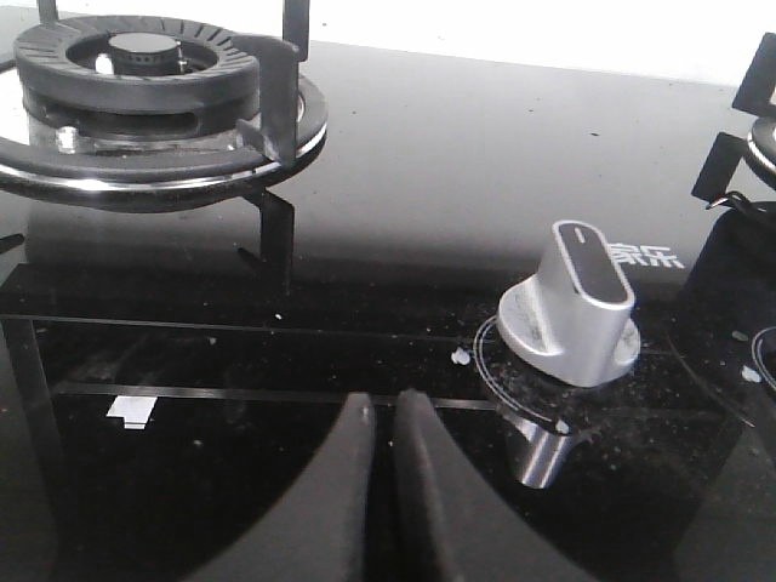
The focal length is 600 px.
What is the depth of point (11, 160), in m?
0.245
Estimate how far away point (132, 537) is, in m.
0.132
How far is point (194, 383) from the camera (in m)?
0.173
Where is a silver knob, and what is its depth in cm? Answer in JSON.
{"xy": [564, 320], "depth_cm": 16.9}
